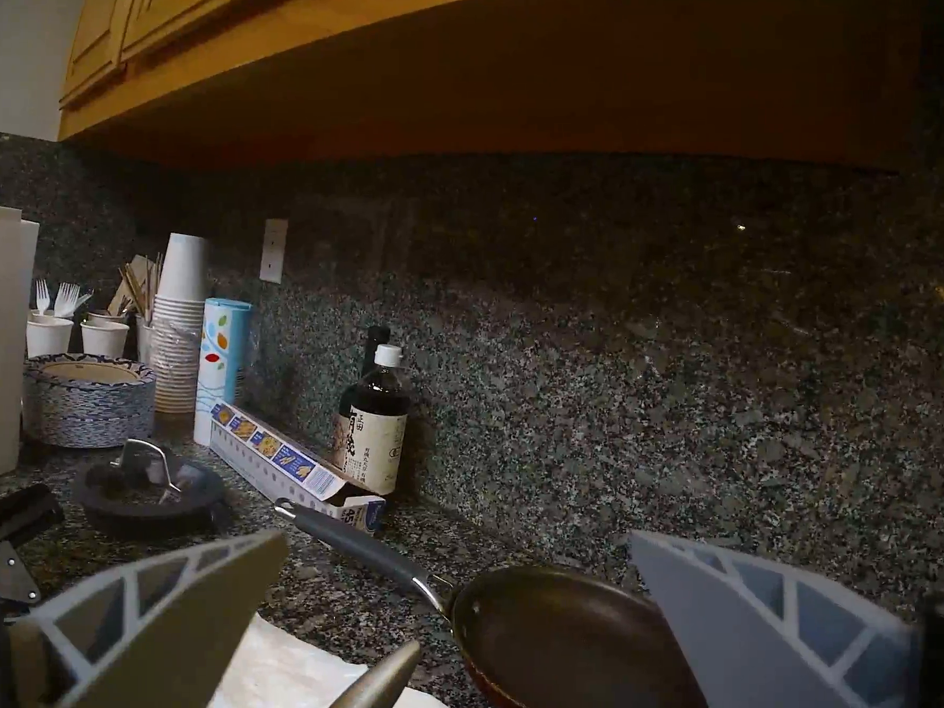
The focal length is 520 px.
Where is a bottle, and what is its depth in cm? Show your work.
Position in the image: (377, 424)
Endpoints: (350, 413), (406, 423)
Size in the image = √((406 − 350)² + (423 − 413)²) = 57 px
Physical size ≈ 6.6 cm
Depth = focal length × physical size ÷ size in the image = 520 × 6.6 ÷ 57 = 60.2 cm
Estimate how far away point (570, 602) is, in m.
0.473
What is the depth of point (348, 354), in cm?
78.7
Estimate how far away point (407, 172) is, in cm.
69.5
